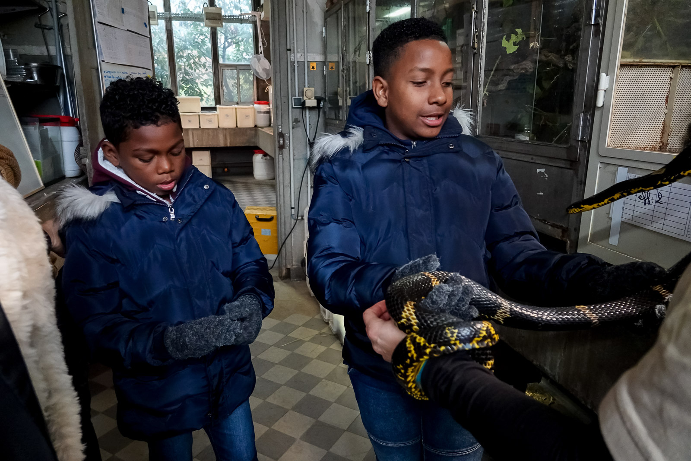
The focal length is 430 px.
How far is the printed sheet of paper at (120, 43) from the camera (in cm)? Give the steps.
Edges: (98, 41), (150, 50)
Real span ≈ 33.6 cm
Span in the image = sqrt((150 - 98)^2 + (50 - 41)^2) = 53 px
Depth = focal length * real span / span in the image = 430 * 33.6 / 53 = 272.6 cm
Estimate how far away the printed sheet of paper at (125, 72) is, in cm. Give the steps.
Edges: (102, 78), (151, 71)
Real span ≈ 30.2 cm
Span in the image = sqrt((151 - 102)^2 + (78 - 71)^2) = 49 px
Depth = focal length * real span / span in the image = 430 * 30.2 / 49 = 265.0 cm
